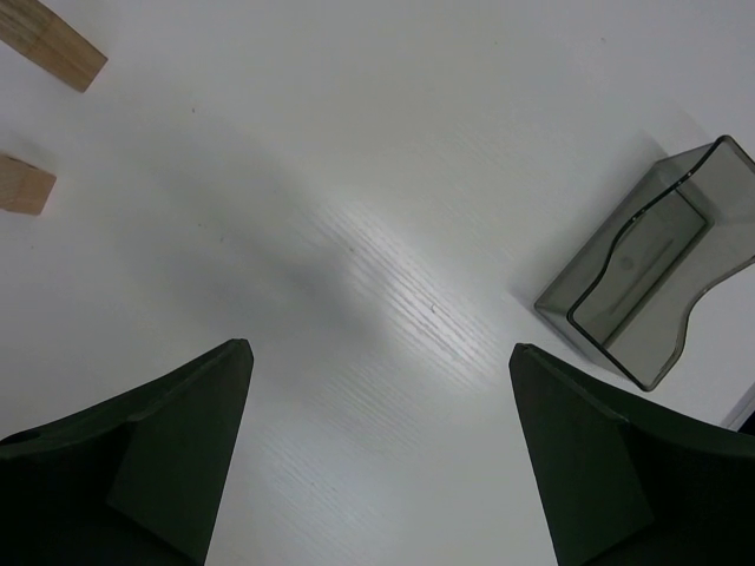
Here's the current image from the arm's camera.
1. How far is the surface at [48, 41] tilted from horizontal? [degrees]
87
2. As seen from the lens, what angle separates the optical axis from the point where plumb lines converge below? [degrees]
6
